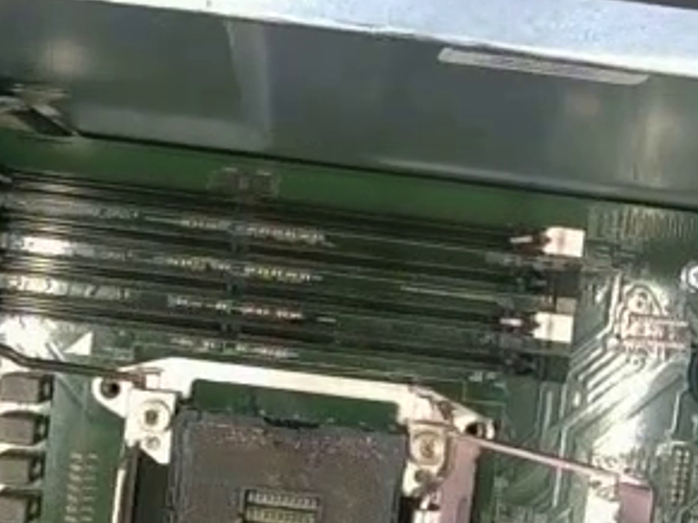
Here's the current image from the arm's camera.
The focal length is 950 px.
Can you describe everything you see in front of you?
I see a green circuit board with a row of long, dark parallel slots, some with white clips at their right ends. Below them is a square processor socket area held in a silvery metal frame with screws and thin metal levers. A grey metal wall runs along the top of the view.
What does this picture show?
It shows a close view of a green computer motherboard with long memory slots and a metal-framed processor socket, next to a grey metal wall.
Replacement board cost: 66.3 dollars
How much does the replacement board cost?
66.3 dollars
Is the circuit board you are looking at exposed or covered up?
Exposed
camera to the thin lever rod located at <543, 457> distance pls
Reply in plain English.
From the viewpoint of this photo, the thin lever rod located at <543, 457> is 246 mm away.
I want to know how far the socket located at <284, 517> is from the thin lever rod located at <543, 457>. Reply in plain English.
A straight line from the socket located at <284, 517> to the thin lever rod located at <543, 457> would be 69 mm long.
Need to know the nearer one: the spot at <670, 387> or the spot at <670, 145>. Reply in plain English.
Of the spot at <670, 387> and the spot at <670, 145>, the one in front from the camera's view is the spot at <670, 145>.
